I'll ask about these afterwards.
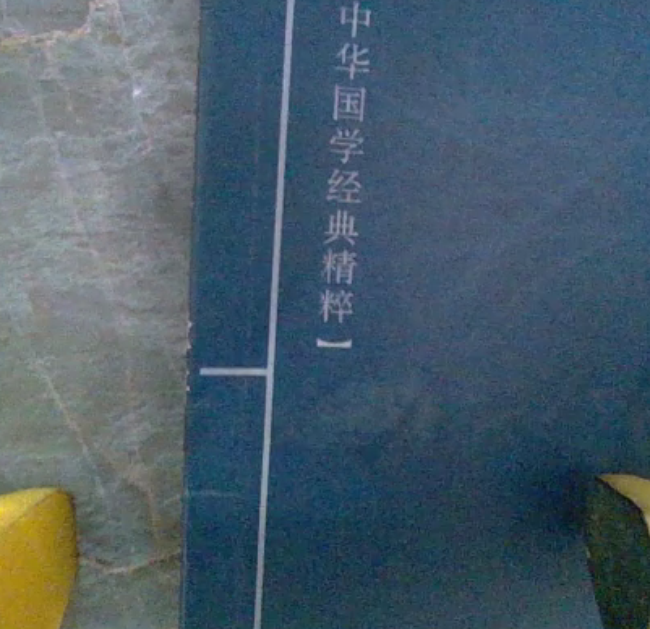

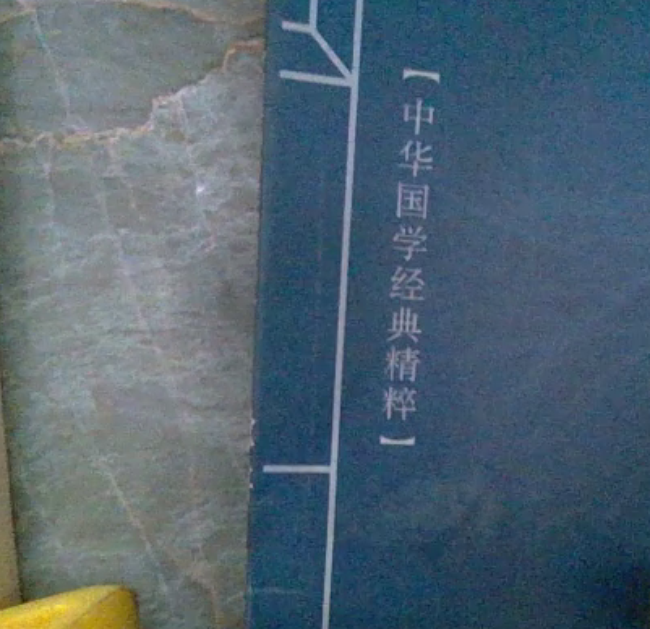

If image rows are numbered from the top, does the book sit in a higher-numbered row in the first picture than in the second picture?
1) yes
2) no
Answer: 2) no
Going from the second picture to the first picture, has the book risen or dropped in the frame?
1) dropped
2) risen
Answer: 2) risen
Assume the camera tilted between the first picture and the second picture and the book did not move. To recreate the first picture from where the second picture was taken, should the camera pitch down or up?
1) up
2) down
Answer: 2) down
